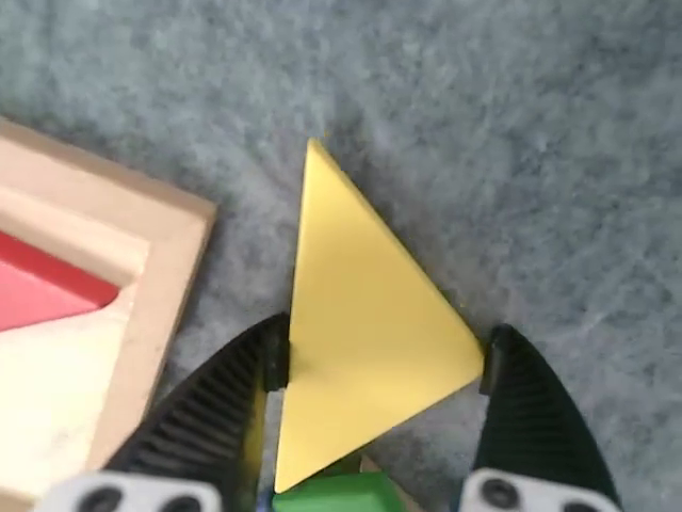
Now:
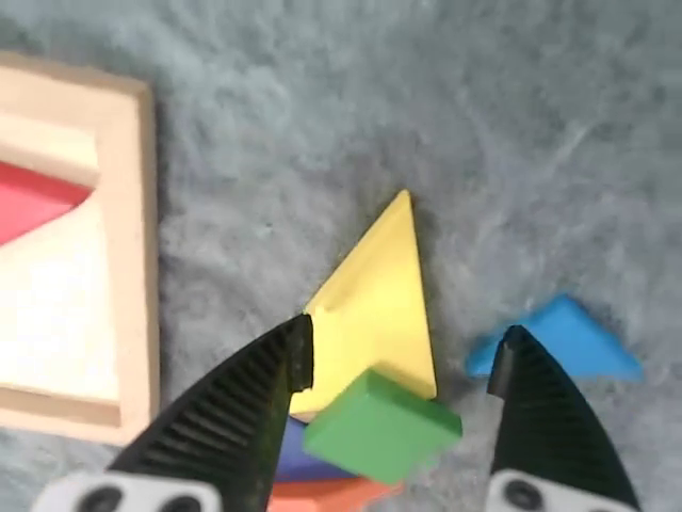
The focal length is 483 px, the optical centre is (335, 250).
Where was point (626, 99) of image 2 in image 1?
[638, 302]
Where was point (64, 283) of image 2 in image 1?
[52, 374]
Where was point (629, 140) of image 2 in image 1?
[635, 335]
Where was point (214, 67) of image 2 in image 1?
[284, 205]
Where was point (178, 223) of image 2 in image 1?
[197, 336]
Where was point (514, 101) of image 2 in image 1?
[545, 286]
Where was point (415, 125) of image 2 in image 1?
[454, 288]
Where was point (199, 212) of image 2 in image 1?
[224, 328]
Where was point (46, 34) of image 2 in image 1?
[128, 143]
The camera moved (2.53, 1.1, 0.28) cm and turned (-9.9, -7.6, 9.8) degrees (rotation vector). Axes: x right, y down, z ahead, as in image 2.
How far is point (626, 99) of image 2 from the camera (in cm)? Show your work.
In image 1: (638, 302)
Lens distortion: small
Corrected for the turn = (638, 302) rotated by (9.9, 7.6, -9.8) degrees = (736, 156)
Shift in x = 736 - 626 = 110 px
Pixels from centre = 736 - 335 = 401 px
Depth = (focal length · move right - pixels from centre · move ahead) / shift = (483 · 2.53 - 401 · 0.28) / 110 = (1221.99 - 112.28) / 110 = 1109.71 / 110 = 10.1 cm
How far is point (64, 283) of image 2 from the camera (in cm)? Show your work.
In image 1: (52, 374)
Lens distortion: small
Corrected for the turn = (52, 374) rotated by (9.9, 7.6, -9.8) degrees = (156, 320)
Shift in x = 156 - 64 = 92 px
Pixels from centre = 156 - 335 = -179 px
Depth = (focal length · move right - pixels from centre · move ahead) / shift = (483 · 2.53 - (-179) · 0.28) / 92 = (1221.99 - (-50.12)) / 92 = 1272.11 / 92 = 13.8 cm
